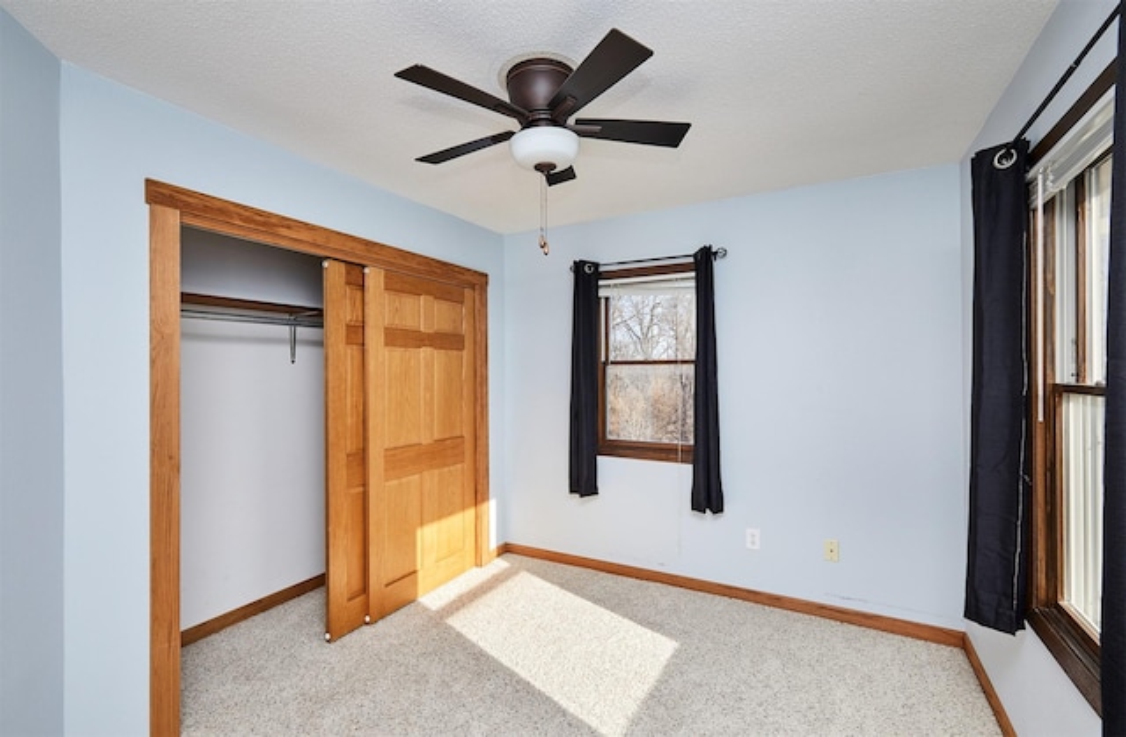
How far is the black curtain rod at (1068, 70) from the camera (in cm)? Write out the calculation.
Endpoints: (1121, 5), (1015, 143)
Actual span ~ 46.7 cm
Span in pixels = sqrt((1121 - 1015)**2 + (143 - 5)**2) = 174 px
Focal length ~ 530 px
Depth = focal length * actual span / span in pixels = 530 * 46.7 / 174 = 142.2 cm
